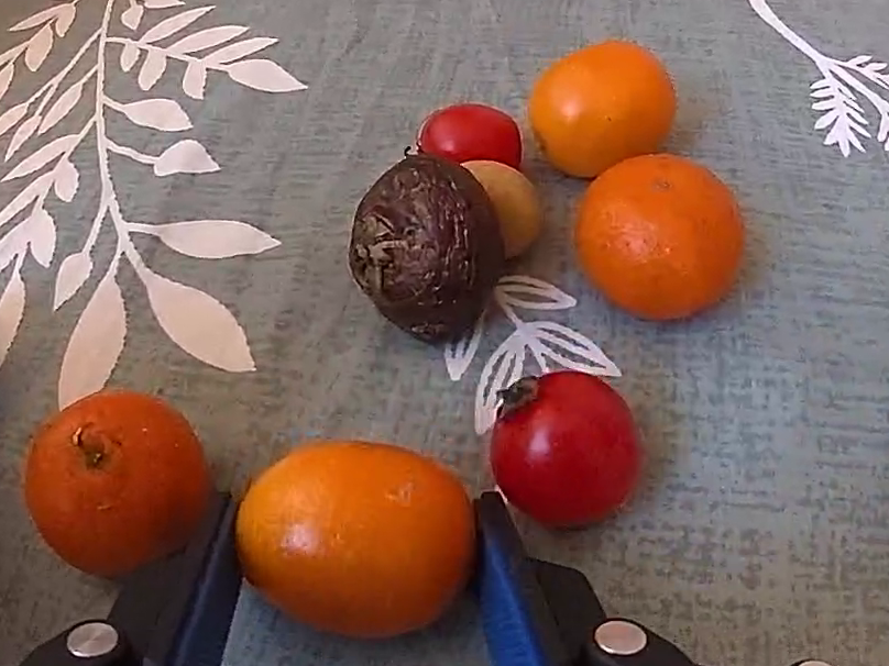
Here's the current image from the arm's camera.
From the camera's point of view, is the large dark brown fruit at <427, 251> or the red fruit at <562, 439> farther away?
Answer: the large dark brown fruit
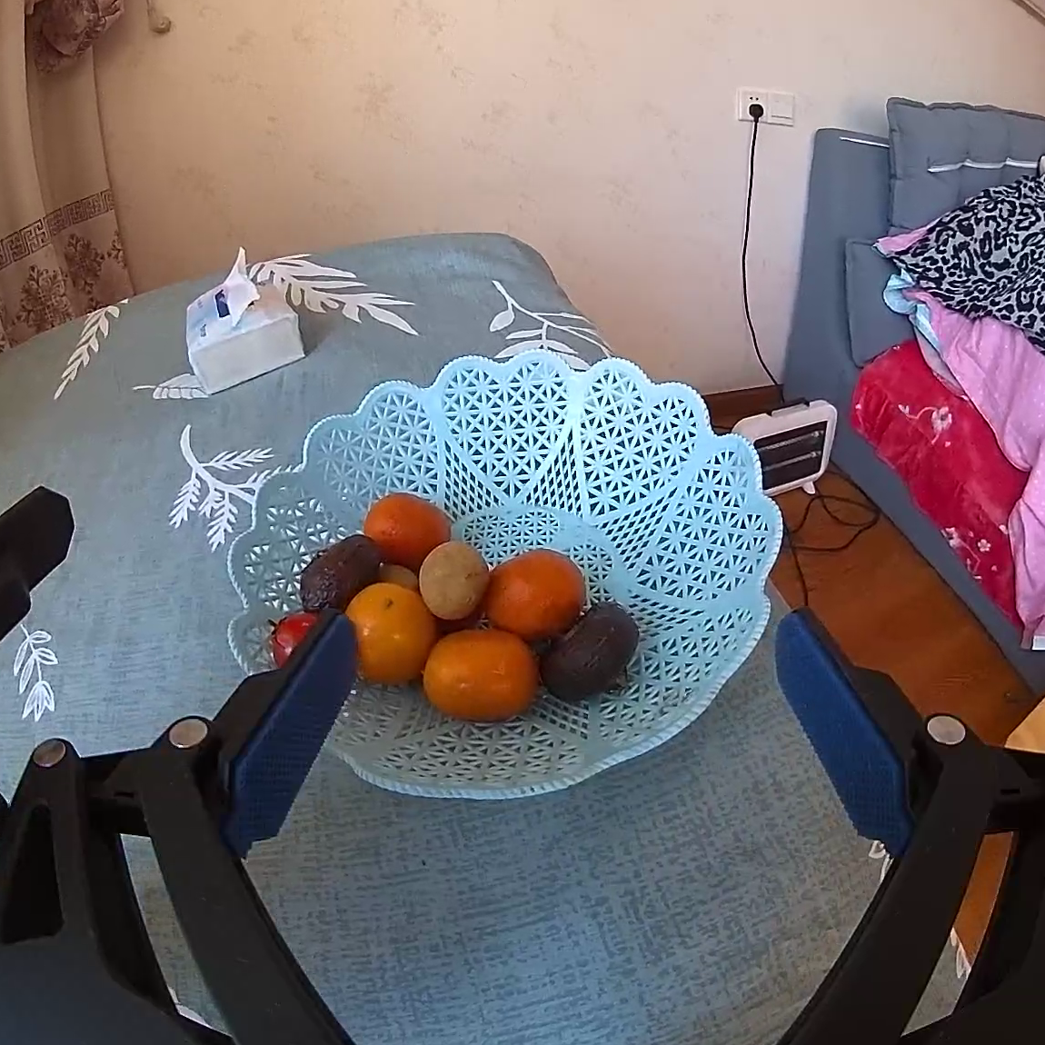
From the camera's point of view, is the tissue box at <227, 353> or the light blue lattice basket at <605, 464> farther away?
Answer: the tissue box
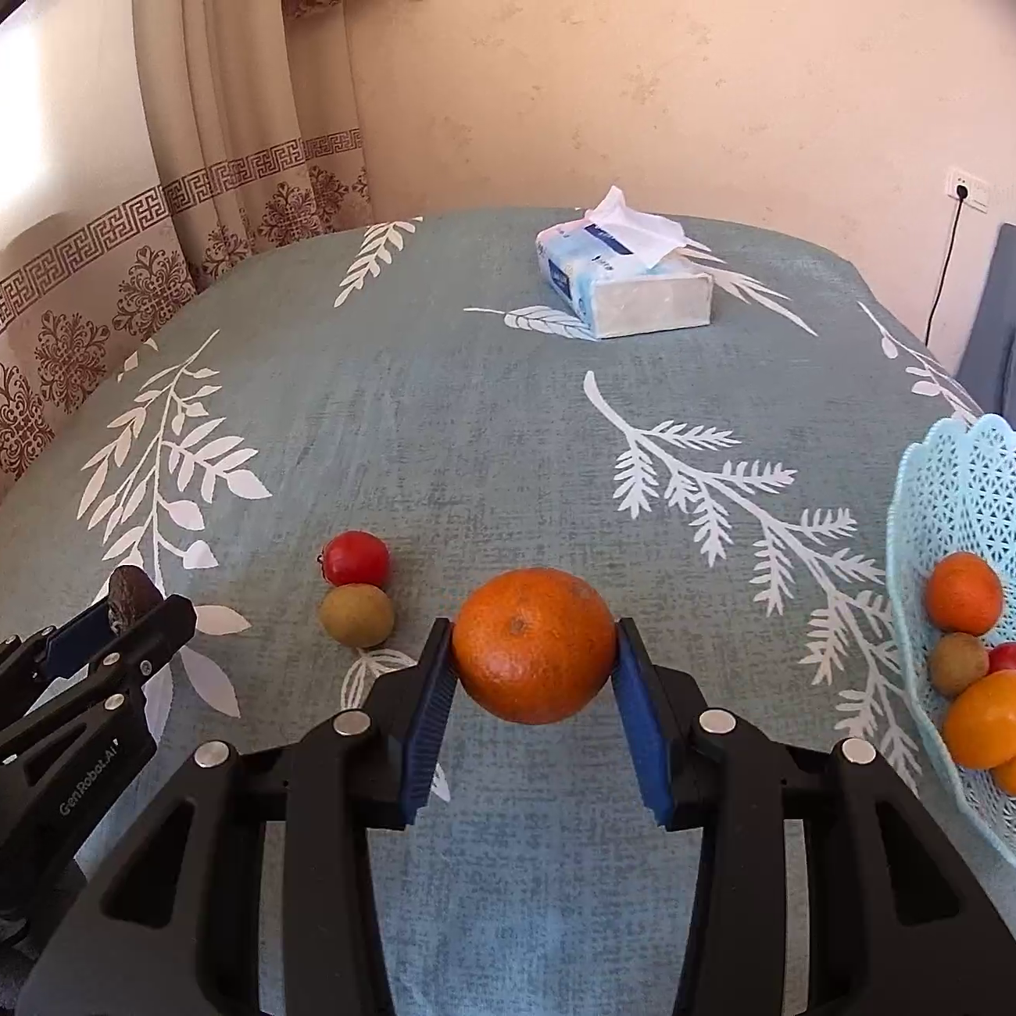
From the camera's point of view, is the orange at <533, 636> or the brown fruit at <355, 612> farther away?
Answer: the brown fruit
